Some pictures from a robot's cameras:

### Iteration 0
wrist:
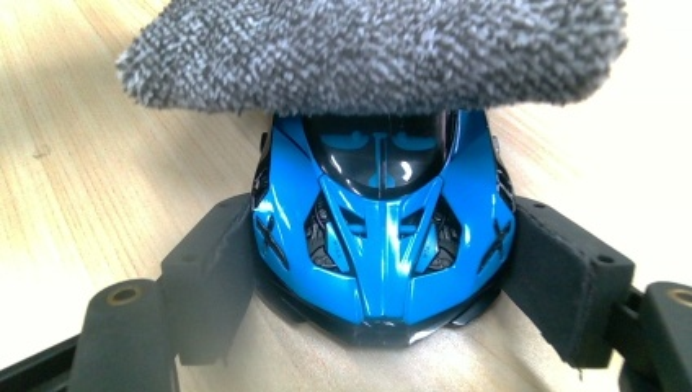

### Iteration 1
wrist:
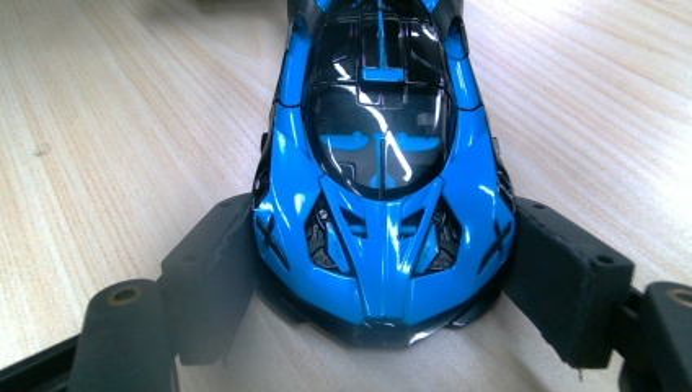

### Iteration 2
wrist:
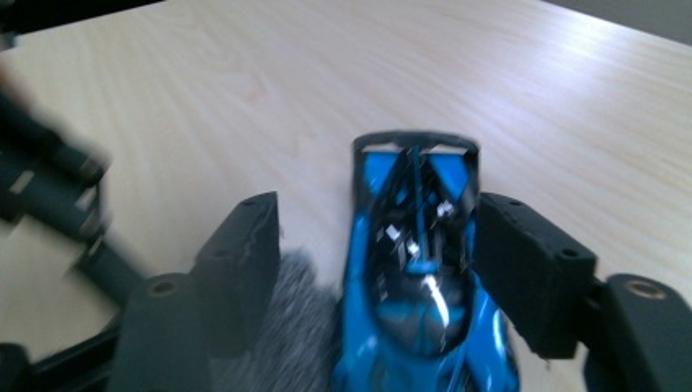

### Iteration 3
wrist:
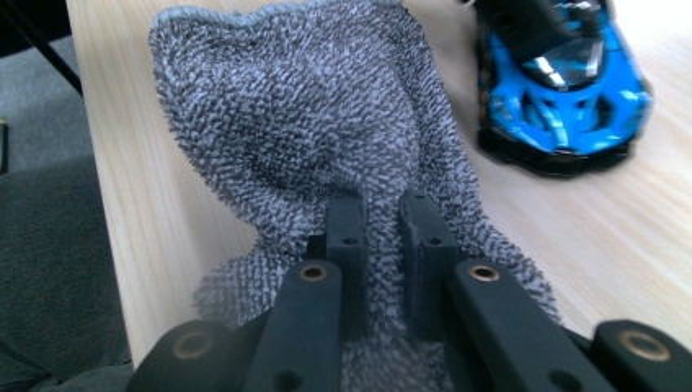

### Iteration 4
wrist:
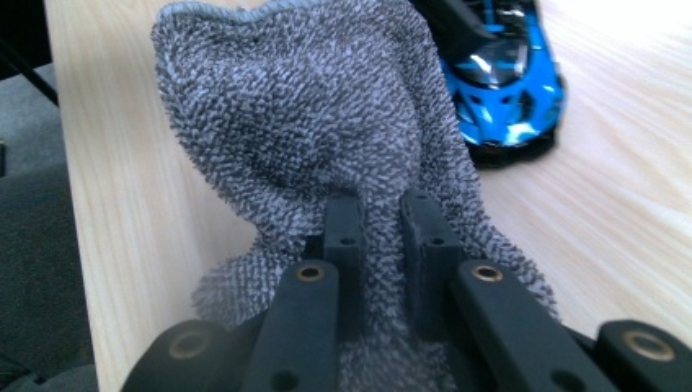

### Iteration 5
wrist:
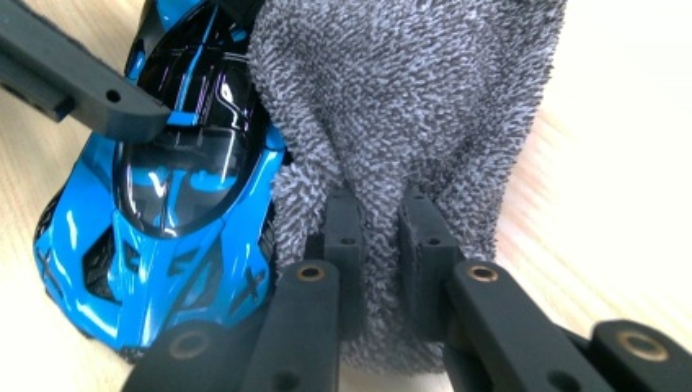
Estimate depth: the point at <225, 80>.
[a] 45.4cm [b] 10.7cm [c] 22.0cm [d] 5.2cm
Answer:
b
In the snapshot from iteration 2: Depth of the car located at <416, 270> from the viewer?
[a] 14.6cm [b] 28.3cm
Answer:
a
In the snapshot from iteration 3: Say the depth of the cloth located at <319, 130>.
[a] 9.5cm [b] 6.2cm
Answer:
a
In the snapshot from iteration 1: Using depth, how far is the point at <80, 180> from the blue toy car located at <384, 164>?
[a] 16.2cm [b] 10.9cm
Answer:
b
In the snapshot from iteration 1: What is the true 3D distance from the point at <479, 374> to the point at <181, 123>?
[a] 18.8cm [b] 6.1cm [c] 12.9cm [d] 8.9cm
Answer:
c
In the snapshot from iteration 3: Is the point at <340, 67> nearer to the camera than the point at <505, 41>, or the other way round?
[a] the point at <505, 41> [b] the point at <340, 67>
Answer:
b
